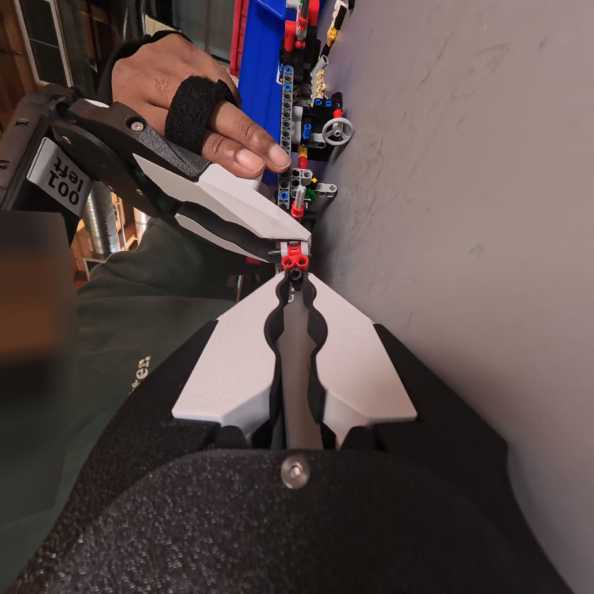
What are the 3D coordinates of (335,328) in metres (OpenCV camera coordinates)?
(0.014, 0.011, 0.092)

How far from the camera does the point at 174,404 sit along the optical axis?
6.6cm

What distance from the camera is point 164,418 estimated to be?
0.063m

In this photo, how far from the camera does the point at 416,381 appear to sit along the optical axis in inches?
2.85

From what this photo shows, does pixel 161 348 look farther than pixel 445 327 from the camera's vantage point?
Yes

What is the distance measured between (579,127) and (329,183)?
18.2 centimetres

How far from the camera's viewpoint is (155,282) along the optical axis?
1.244 feet

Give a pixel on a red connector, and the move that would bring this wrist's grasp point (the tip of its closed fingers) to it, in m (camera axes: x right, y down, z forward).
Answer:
(295, 260), offset (-0.001, -0.007, -0.009)

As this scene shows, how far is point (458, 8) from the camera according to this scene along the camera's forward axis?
0.341 ft

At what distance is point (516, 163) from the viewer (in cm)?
7.4

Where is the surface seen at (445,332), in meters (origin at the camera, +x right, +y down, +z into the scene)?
(0.053, 0.013, 0.090)

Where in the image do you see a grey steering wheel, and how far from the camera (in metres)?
(337, 130), 0.184 metres

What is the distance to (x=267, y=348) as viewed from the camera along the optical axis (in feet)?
0.272

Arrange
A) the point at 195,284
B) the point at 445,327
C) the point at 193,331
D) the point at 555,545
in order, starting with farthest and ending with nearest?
the point at 195,284, the point at 193,331, the point at 445,327, the point at 555,545

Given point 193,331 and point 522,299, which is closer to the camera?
point 522,299

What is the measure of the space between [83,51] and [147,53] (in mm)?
4134

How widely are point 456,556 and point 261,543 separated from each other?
31mm

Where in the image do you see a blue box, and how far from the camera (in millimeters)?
[260,80], 402 millimeters

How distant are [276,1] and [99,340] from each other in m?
0.522

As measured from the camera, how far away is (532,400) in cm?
6.2
